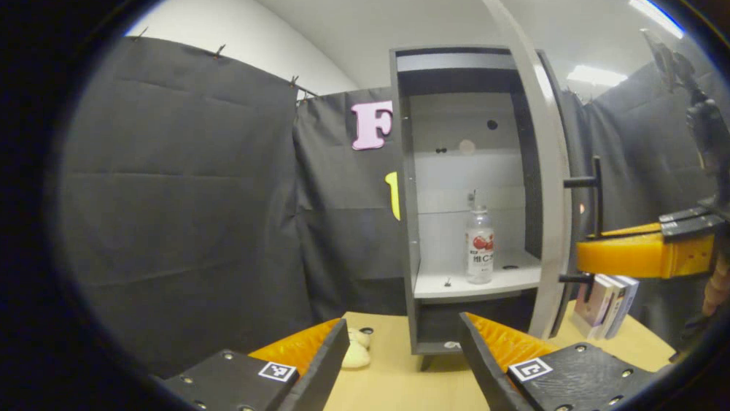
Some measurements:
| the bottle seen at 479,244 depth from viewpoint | 522 millimeters |
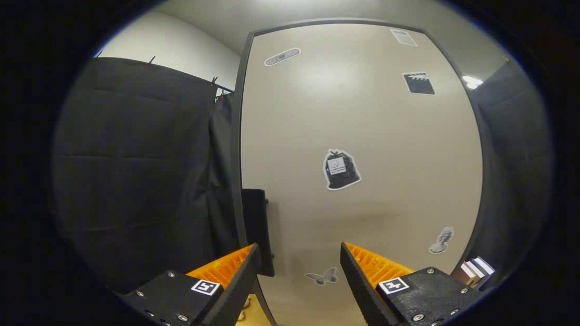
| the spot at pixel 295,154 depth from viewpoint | 211 millimeters |
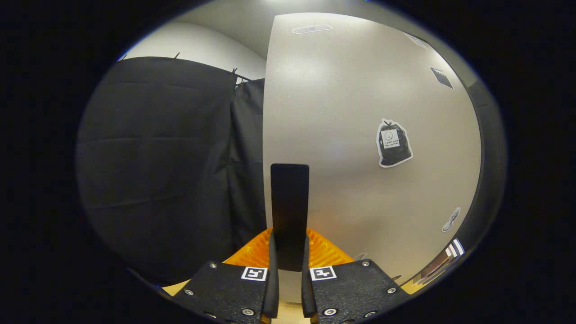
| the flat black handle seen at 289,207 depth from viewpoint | 114 millimeters |
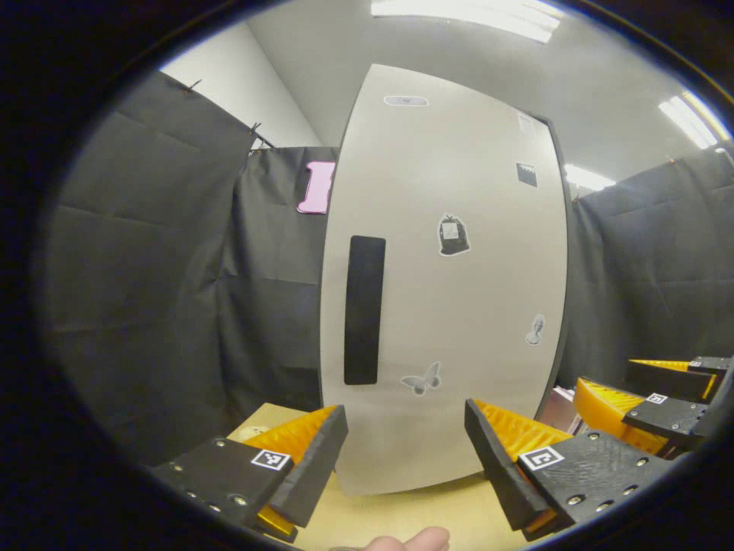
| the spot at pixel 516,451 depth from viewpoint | 63 millimeters |
